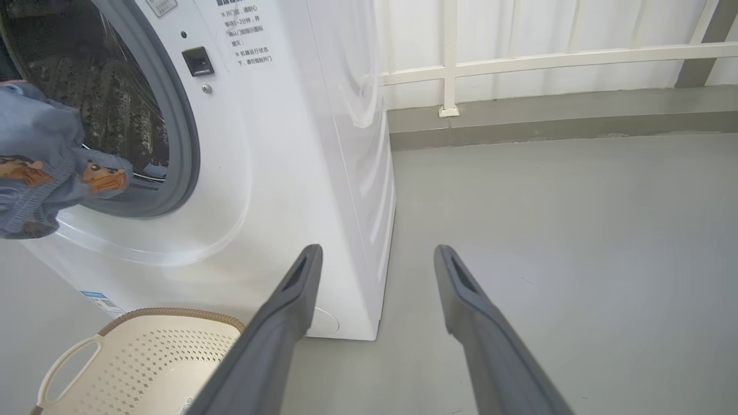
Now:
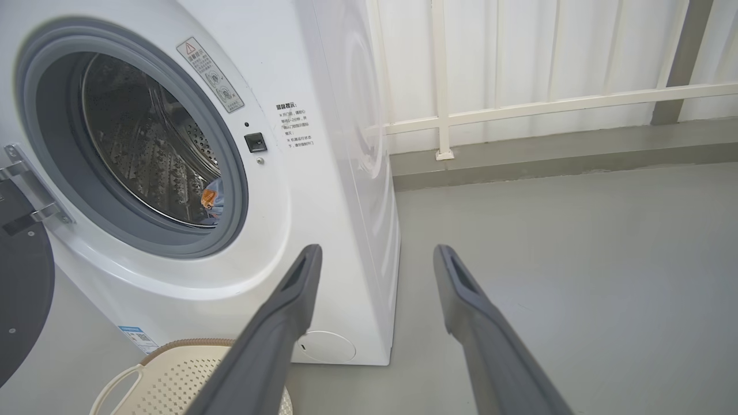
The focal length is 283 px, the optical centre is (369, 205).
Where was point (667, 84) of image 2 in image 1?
[703, 39]
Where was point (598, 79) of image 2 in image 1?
[626, 29]
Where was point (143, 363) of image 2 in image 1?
[102, 333]
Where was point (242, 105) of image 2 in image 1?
[175, 5]
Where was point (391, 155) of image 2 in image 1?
[388, 111]
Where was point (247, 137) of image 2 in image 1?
[186, 54]
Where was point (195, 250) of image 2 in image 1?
[146, 208]
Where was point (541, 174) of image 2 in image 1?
[552, 137]
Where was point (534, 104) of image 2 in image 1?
[553, 55]
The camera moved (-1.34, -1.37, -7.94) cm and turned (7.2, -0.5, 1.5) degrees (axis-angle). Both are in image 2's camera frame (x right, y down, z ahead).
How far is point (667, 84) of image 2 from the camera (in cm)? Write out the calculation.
Match in image 1: (703, 39)
Lens distortion: too large to triangulate
Estimated depth ≈ 97.8 cm
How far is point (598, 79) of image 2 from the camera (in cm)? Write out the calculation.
Match in image 1: (626, 29)
Lens distortion: too large to triangulate
Estimated depth ≈ 97.7 cm
